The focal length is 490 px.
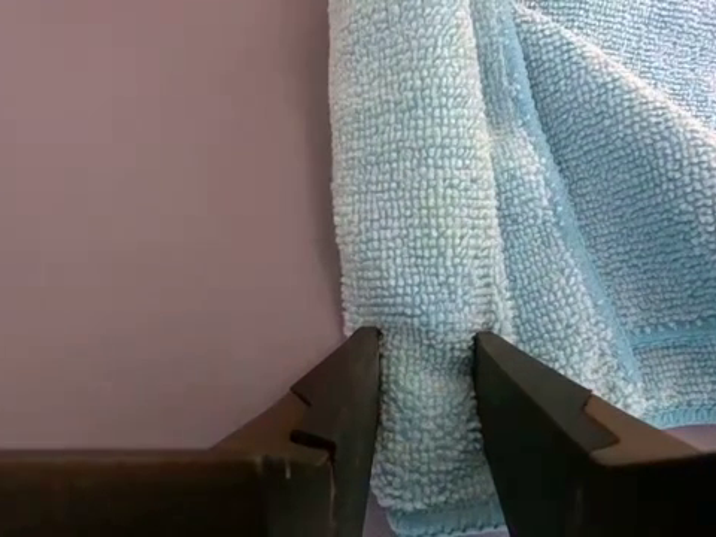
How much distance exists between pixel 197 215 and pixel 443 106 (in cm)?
6.2

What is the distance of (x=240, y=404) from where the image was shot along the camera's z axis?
0.104m

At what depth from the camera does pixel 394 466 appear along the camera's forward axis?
0.095 m

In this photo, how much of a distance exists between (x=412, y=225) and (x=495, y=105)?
44mm

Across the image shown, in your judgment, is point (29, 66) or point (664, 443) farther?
point (29, 66)

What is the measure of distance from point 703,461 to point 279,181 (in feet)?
0.332

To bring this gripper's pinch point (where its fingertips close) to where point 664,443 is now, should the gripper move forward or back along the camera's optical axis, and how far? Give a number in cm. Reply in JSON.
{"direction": "back", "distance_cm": 5.0}

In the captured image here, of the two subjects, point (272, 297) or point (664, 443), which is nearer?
point (664, 443)

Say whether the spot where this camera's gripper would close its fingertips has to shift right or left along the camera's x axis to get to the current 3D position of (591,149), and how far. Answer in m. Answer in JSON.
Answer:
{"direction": "right", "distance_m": 0.047}

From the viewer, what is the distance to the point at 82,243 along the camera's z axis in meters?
0.107

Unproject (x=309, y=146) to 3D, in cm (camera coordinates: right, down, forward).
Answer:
(-1.2, -3.1, 12.4)

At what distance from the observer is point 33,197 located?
0.355 feet

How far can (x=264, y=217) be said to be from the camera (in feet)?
0.382

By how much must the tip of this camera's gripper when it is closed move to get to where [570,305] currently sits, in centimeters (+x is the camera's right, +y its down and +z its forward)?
(3.4, -1.1, 0.1)

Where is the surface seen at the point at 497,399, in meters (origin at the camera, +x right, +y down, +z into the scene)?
(0.025, 0.023, 0.085)

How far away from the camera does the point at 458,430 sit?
0.312 feet

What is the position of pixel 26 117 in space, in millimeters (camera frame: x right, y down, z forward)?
(-76, -35, 113)

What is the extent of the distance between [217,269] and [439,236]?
5.0cm

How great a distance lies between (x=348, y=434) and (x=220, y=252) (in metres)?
0.062

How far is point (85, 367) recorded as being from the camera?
0.100 metres

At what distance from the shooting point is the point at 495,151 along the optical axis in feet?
0.388

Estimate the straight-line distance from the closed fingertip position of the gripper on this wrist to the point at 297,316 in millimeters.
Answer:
29

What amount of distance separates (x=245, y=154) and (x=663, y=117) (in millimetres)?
105

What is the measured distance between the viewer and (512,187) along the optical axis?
0.380 ft
